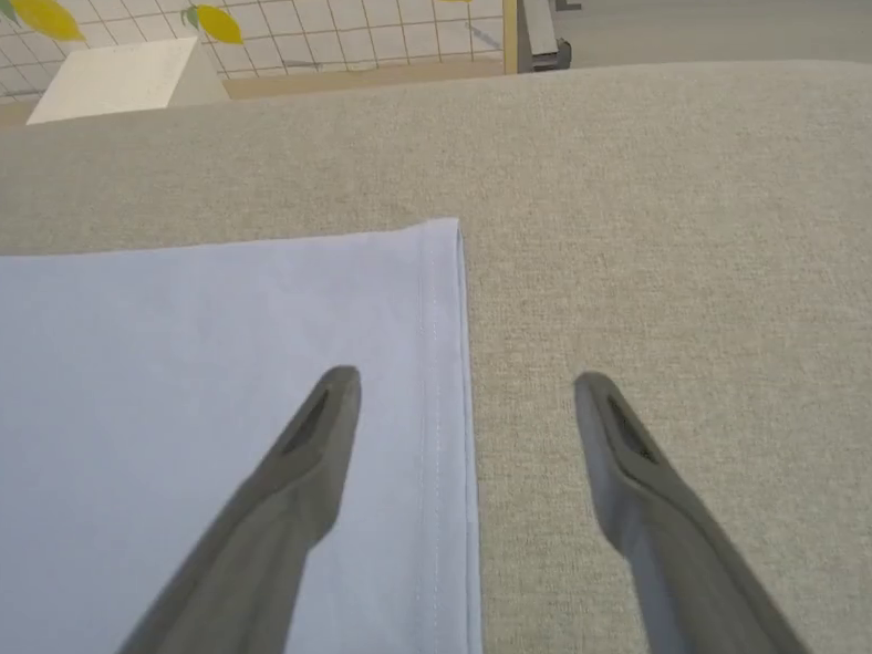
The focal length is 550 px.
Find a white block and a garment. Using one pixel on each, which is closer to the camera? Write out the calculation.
White block: pixel (154, 74), depth ≈ 78.3 cm
Garment: pixel (17, 412), depth ≈ 25.2 cm
Depths: 25.2 < 78.3
Closer to the camera: garment
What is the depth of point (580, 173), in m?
0.302
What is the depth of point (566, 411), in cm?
22.8
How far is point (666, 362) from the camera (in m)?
0.237
